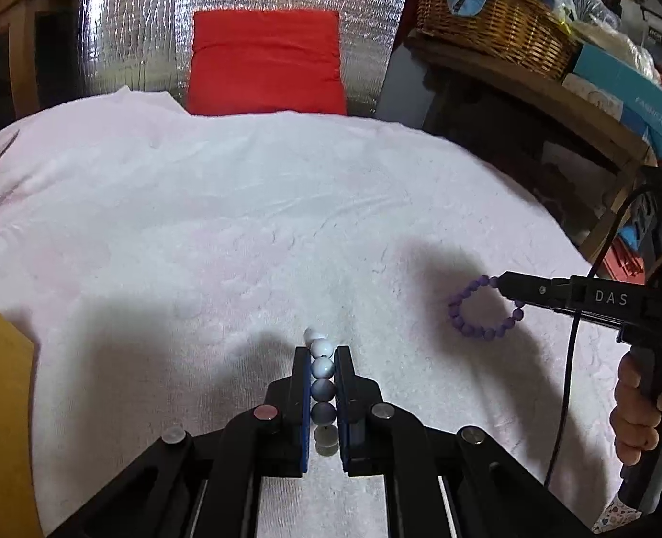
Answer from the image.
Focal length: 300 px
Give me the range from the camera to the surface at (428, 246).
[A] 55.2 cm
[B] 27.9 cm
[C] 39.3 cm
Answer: [B]
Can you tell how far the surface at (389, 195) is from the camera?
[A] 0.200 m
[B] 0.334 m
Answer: [B]
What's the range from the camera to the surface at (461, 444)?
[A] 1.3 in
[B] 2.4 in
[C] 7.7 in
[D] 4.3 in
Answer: [B]
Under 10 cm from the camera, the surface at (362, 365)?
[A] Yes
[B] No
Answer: [B]
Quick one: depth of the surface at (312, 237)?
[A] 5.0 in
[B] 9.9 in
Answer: [B]
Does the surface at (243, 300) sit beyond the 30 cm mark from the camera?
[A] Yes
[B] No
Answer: [B]
